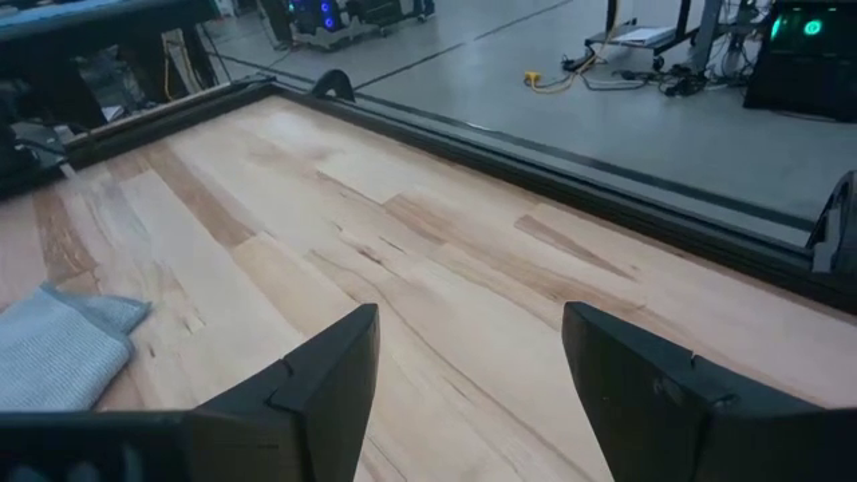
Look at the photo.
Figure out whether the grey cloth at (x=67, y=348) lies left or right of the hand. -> Left.
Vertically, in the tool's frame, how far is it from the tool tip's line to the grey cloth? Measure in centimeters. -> Down by 11.7 centimeters.
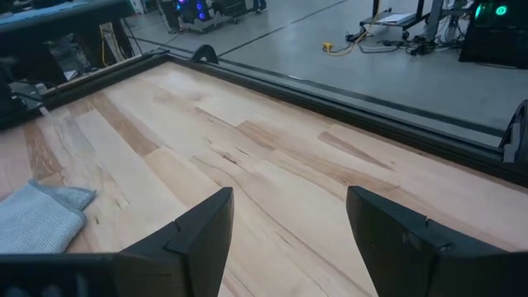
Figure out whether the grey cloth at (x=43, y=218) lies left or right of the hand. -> Left.
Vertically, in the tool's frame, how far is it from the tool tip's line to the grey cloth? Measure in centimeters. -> Down by 12.4 centimeters.
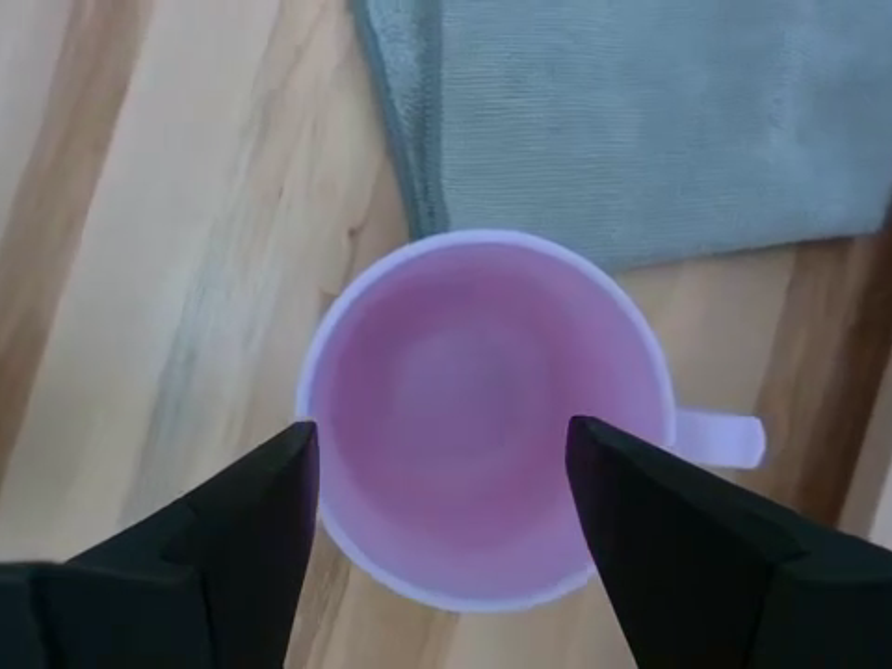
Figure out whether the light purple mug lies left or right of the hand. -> Right.
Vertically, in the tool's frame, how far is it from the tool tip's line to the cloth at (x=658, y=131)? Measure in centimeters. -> Up by 5.3 centimeters.
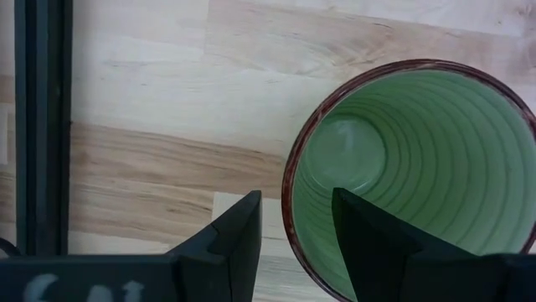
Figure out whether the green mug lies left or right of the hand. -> Right.
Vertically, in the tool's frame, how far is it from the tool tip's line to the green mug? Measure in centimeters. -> Up by 1.1 centimeters.
